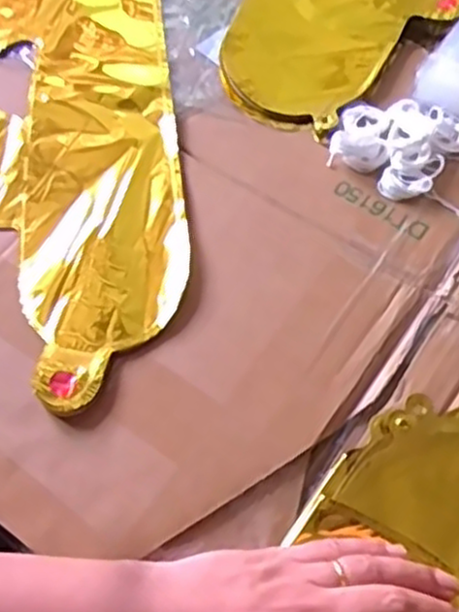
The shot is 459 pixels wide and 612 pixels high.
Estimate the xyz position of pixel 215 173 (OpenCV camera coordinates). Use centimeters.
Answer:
(-0.9, -9.0, 50.3)

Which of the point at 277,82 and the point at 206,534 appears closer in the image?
the point at 206,534

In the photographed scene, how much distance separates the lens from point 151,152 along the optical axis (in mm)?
504

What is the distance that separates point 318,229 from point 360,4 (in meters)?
0.217

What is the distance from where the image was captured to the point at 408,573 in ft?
1.177

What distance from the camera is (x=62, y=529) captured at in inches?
15.56

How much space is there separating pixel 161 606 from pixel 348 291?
0.208 meters

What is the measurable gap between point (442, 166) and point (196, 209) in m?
0.159

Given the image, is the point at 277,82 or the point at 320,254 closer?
the point at 320,254

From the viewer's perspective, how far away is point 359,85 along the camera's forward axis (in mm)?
533

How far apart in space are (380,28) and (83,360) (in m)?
0.337

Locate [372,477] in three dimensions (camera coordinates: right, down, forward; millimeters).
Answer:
(74, 89, 396)

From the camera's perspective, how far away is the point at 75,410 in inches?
16.46

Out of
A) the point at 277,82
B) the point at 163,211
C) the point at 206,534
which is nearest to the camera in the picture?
the point at 206,534

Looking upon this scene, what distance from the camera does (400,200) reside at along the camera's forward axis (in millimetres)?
485

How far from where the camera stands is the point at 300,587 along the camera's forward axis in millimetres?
343

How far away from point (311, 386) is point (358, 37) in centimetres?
28.5

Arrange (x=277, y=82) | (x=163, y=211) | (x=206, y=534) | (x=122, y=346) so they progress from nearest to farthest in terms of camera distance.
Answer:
1. (x=206, y=534)
2. (x=122, y=346)
3. (x=163, y=211)
4. (x=277, y=82)

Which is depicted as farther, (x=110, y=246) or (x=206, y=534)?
(x=110, y=246)

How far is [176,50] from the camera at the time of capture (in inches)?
22.06

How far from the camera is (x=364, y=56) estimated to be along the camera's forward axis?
54.7cm

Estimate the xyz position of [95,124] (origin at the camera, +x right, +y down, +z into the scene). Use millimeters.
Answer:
(-98, -133, 538)

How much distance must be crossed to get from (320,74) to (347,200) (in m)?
0.112
